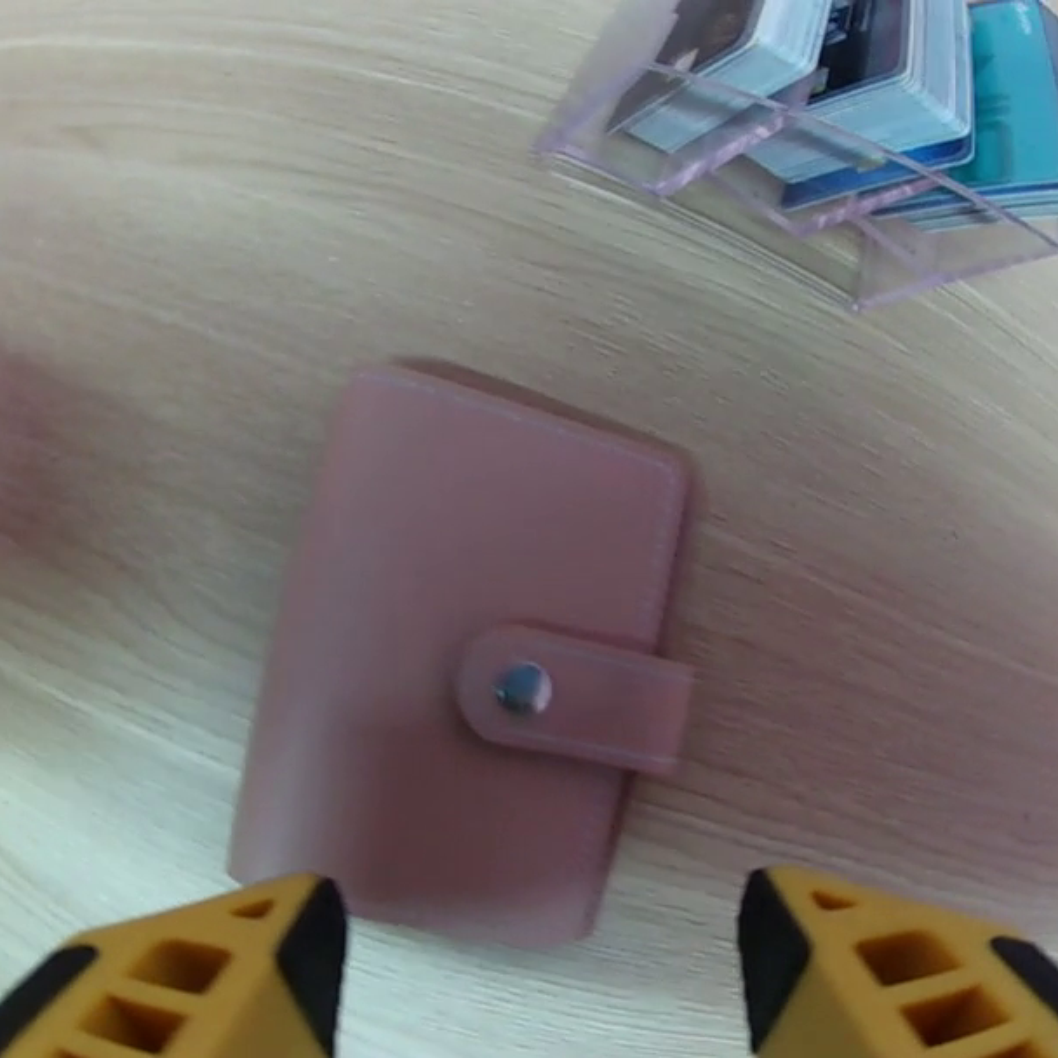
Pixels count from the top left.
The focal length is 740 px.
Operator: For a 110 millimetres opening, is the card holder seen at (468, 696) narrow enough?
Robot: Yes.
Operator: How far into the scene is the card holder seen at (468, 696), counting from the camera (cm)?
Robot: 13.3 centimetres.
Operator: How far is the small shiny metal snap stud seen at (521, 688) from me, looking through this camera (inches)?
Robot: 5.3 inches.
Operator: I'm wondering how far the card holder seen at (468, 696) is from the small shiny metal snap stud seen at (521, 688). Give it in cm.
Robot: 1.0 centimetres.
